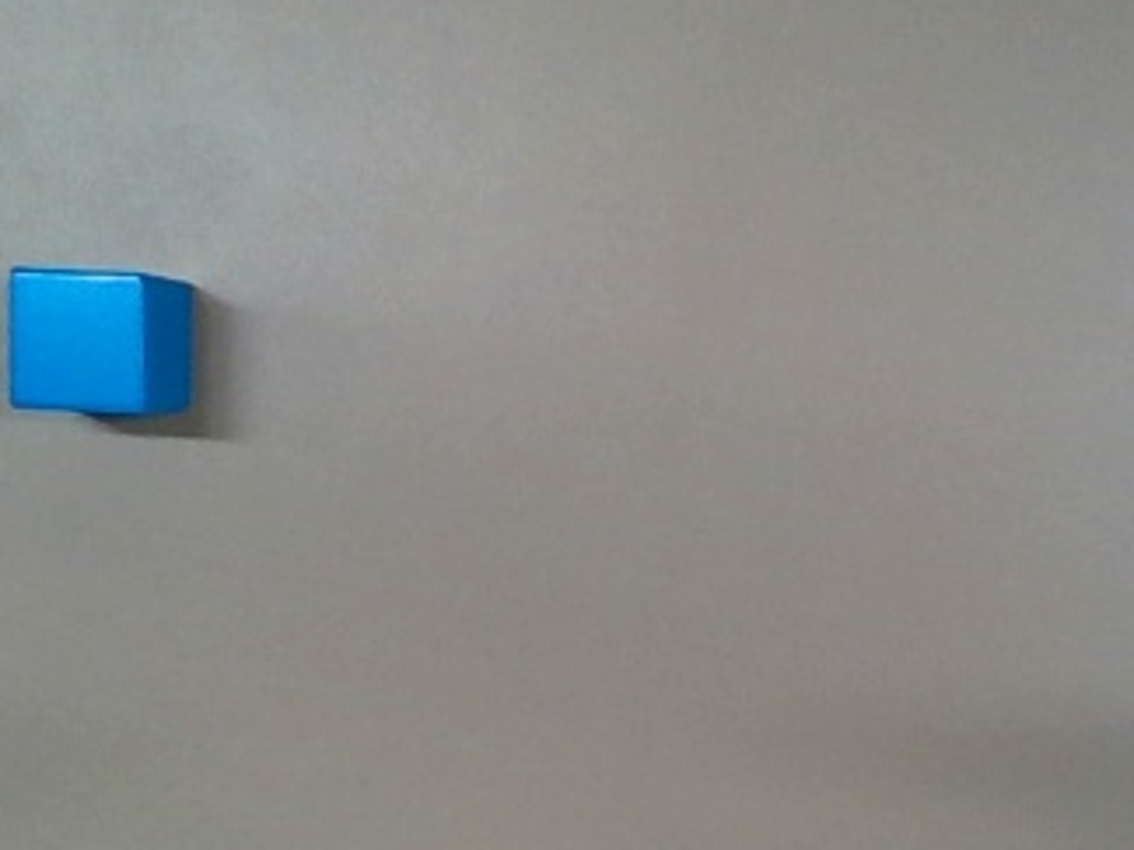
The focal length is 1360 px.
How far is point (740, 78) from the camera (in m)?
0.513
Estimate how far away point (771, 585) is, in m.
0.536
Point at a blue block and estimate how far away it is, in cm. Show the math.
Position in the image: (96, 334)
Opposite edges: (8, 341), (194, 341)
Size in the image = 194 - 8 = 186 px
True size ~ 6.5 cm
Distance from the camera = focal length * true size / size in the image = 1360 * 6.5 / 186 = 47.5 cm
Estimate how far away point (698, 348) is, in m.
0.525
